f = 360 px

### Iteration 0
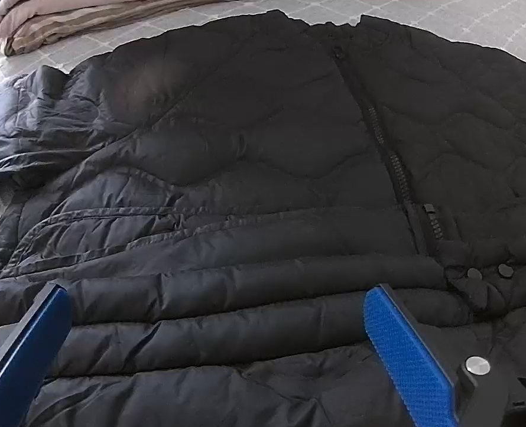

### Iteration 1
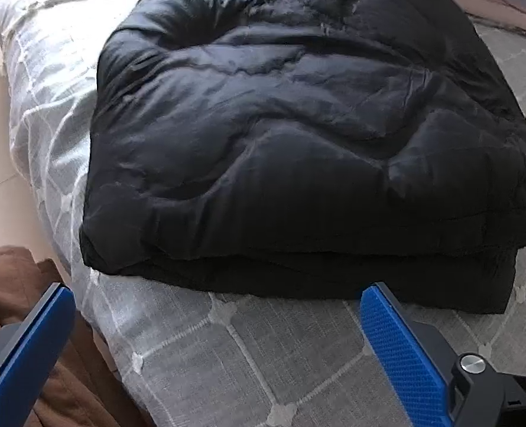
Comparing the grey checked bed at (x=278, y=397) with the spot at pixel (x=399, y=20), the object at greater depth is the spot at pixel (x=399, y=20).
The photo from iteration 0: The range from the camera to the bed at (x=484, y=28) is 51.5 cm.
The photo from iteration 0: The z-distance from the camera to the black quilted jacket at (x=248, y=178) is 25.0 cm.
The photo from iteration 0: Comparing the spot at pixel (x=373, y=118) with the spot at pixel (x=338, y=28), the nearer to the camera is the spot at pixel (x=373, y=118).
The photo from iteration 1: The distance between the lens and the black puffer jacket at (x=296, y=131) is 16.5 cm.
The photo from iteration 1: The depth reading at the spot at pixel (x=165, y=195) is 16.4 cm.
